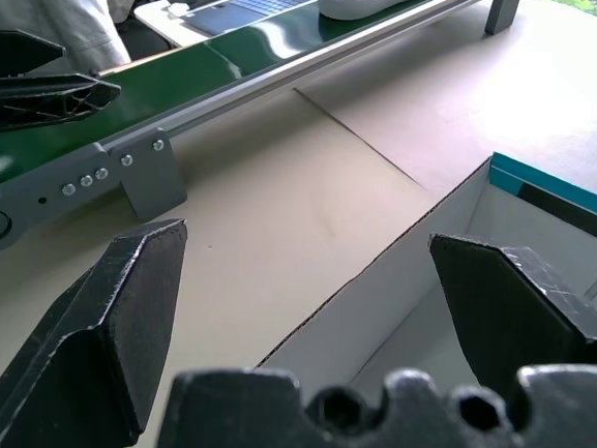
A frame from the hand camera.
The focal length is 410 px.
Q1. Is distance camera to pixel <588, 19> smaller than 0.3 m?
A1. no

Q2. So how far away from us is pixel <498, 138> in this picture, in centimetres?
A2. 35.4 cm.

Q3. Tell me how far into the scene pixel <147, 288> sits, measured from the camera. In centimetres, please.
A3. I'd estimate 7.2 cm.

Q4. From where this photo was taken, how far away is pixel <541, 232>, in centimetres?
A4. About 20.5 cm from the camera.

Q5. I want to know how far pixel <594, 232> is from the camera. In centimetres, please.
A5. The camera is 18.7 cm from pixel <594, 232>.

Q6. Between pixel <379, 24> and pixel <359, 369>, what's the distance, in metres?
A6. Approximately 0.281 m.

